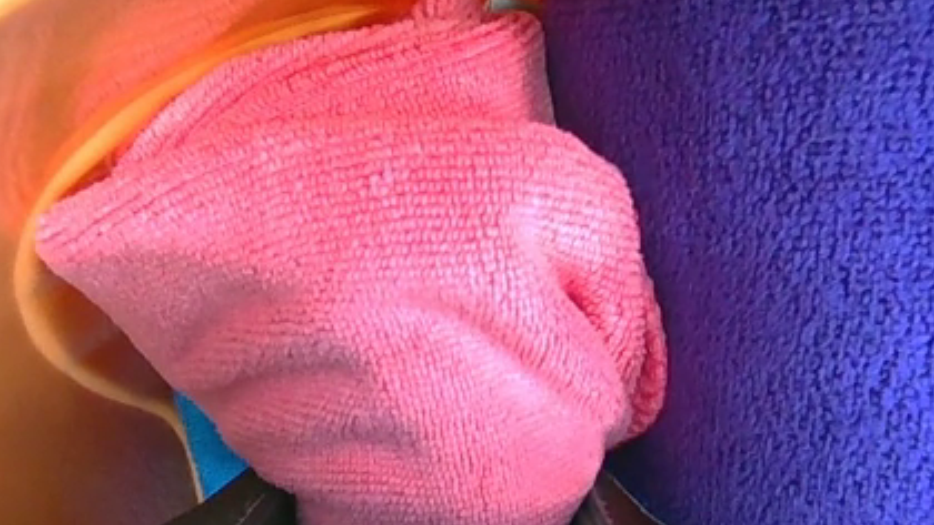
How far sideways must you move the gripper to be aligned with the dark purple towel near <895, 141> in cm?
right 4.9 cm

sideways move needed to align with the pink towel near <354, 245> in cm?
left 0.7 cm

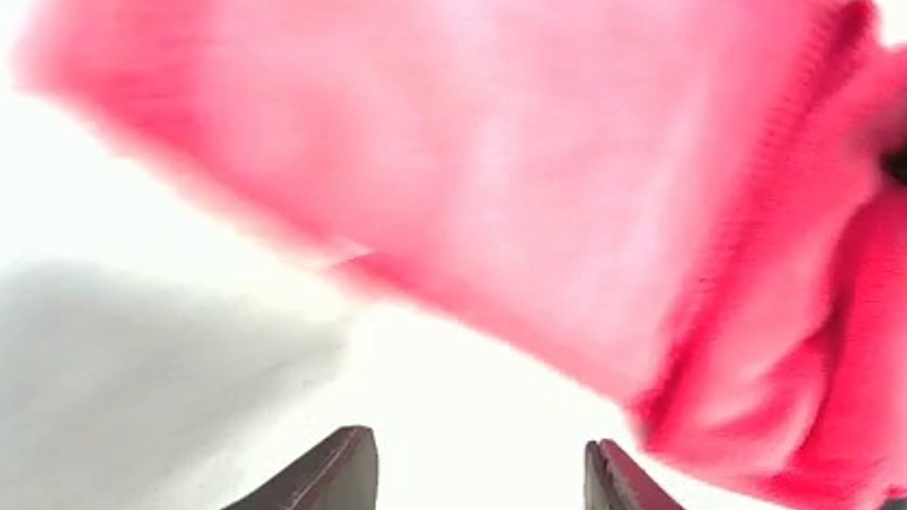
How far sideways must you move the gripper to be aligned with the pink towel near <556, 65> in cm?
right 1.5 cm

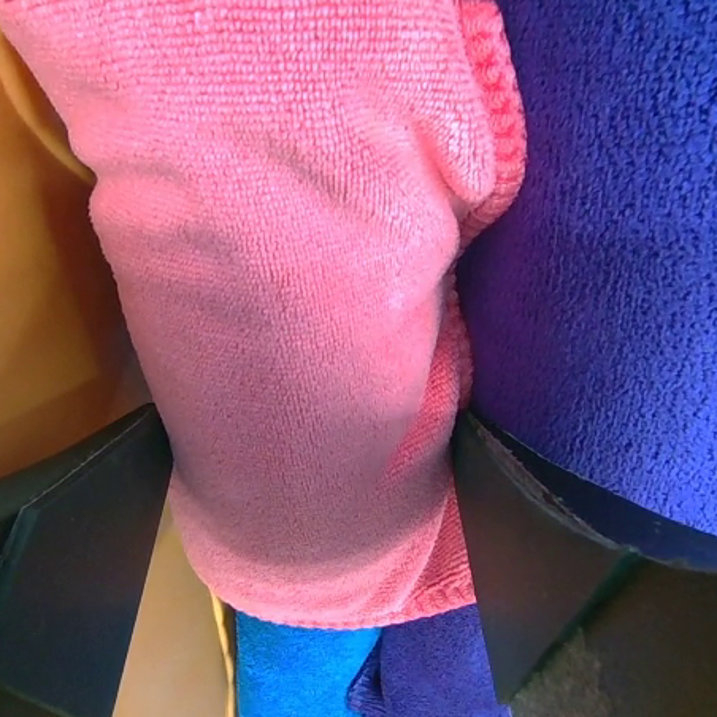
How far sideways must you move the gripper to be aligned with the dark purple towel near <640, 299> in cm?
right 5.7 cm

